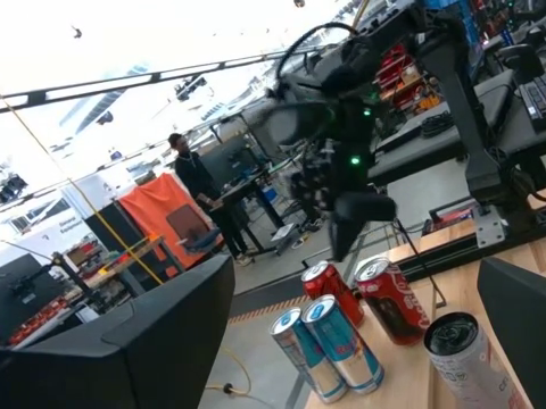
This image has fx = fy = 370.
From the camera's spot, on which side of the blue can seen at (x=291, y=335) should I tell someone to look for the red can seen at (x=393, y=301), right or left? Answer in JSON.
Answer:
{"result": "right"}
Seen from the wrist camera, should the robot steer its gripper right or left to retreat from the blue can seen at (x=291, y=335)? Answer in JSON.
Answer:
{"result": "right"}
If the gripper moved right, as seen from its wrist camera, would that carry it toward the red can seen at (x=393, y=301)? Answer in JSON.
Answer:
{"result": "yes"}
